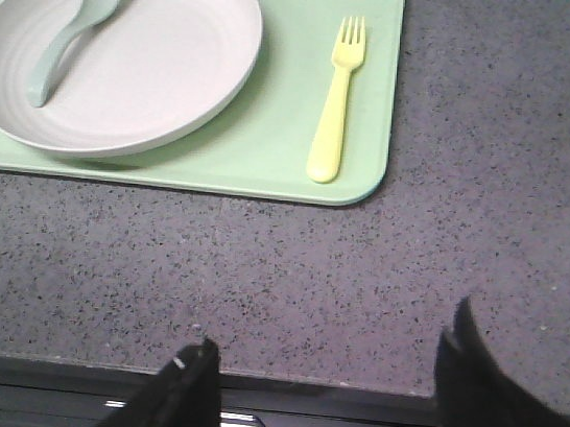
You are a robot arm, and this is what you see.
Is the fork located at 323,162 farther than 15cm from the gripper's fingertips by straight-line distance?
yes

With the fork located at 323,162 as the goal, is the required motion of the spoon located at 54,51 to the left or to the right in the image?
right

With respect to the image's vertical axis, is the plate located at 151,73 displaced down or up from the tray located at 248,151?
up

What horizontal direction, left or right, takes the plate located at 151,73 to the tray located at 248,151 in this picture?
right

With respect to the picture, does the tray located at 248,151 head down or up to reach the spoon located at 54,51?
up

